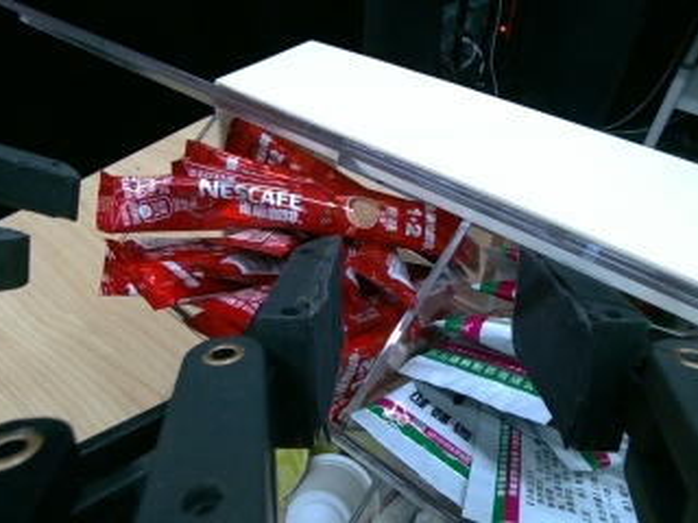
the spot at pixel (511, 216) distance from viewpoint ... 152 millimeters
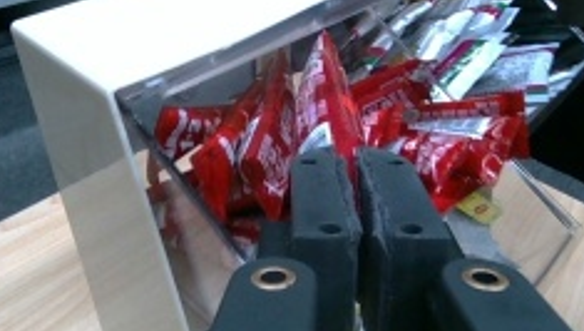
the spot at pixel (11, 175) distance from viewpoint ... 1416 millimeters
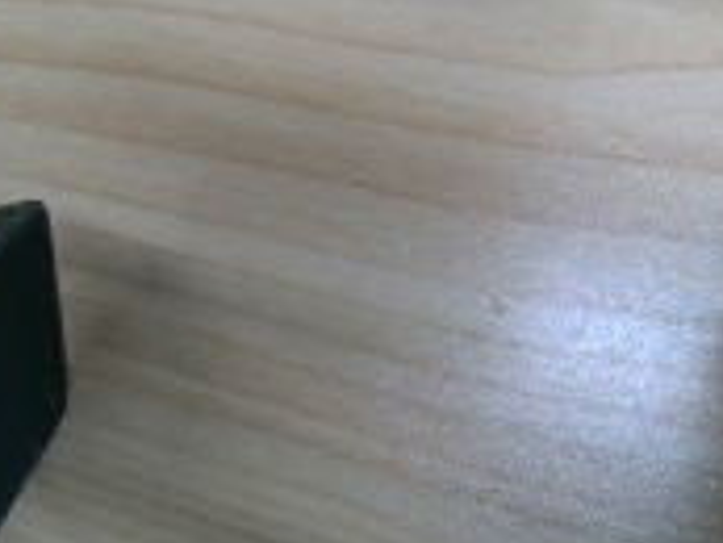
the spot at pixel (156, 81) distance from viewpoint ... 118 millimeters
